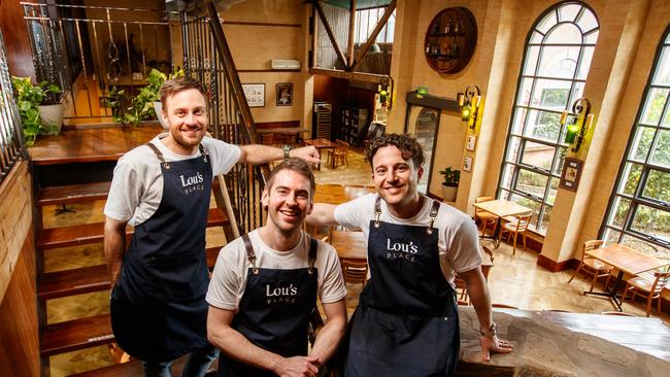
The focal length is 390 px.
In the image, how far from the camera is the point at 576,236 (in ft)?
22.8

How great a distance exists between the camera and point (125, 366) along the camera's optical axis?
2340 millimetres

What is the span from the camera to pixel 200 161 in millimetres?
1964

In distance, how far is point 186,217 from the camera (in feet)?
6.24

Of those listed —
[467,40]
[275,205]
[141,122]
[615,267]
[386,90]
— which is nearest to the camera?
[275,205]

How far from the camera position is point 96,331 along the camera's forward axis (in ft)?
7.84

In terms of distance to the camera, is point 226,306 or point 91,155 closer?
point 226,306

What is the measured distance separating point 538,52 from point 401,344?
738 centimetres

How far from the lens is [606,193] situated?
21.5ft

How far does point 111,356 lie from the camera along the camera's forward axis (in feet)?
13.1

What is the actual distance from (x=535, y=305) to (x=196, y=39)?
579 cm

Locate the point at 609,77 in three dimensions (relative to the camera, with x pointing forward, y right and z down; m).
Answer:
(5.92, 4.18, -1.69)

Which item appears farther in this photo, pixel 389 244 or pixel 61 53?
pixel 61 53

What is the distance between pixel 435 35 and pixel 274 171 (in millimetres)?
8239

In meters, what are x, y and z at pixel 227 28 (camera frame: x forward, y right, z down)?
(11.69, -3.24, -4.82)

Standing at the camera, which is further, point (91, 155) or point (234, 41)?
point (234, 41)

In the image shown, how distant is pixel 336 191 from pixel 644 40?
550cm

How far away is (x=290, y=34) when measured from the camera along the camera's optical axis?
41.5 feet

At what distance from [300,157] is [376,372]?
108cm

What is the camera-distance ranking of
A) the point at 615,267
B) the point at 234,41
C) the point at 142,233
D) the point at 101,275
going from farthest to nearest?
the point at 234,41, the point at 615,267, the point at 101,275, the point at 142,233

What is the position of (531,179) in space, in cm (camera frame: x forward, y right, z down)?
(780, 394, -18)

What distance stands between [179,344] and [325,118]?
13.0 metres

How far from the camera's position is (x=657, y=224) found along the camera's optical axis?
6211mm
